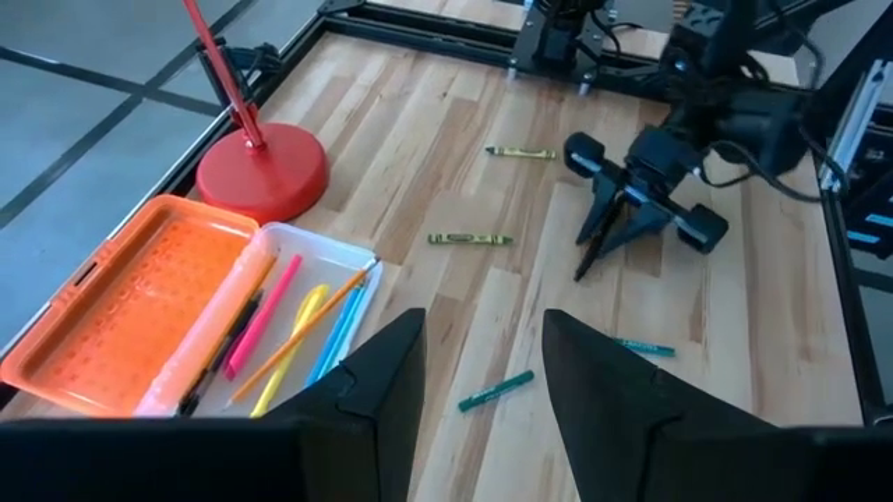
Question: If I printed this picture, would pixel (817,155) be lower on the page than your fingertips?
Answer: Nope.

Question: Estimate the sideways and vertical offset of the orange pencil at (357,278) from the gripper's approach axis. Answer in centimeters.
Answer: It's 10.3 cm left and 12.1 cm down.

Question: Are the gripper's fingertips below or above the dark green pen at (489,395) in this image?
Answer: The gripper's fingertips appear above the dark green pen at (489,395) in the image.

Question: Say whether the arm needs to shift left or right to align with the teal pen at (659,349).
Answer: Right, that's it.

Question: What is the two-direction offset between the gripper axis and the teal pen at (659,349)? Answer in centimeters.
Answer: Shift 18.9 cm right and 17.6 cm down.

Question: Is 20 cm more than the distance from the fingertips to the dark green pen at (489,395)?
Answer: nope

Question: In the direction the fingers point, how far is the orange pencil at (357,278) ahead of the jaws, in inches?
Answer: Estimated 12.6 in.

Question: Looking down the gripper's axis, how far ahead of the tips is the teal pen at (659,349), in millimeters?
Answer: I'd say 277 mm.

